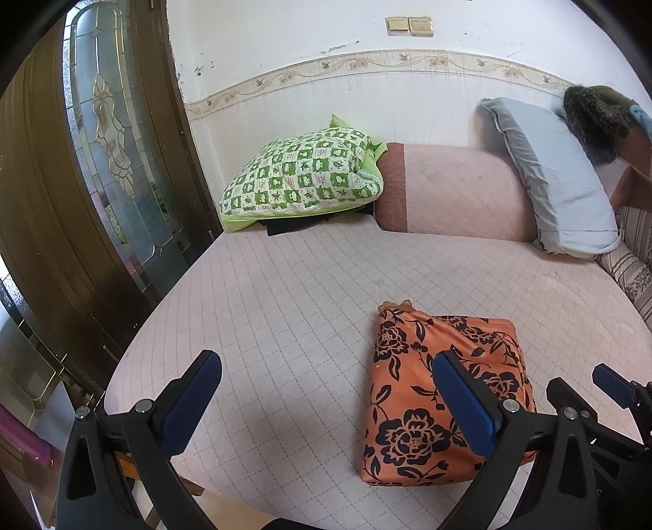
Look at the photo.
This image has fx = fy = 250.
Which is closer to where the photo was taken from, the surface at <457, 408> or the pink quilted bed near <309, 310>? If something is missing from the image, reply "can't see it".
the surface at <457, 408>

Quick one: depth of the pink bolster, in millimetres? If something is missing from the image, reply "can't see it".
599 millimeters

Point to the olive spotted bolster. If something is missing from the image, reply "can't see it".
can't see it

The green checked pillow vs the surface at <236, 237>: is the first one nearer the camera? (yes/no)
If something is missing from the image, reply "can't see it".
yes

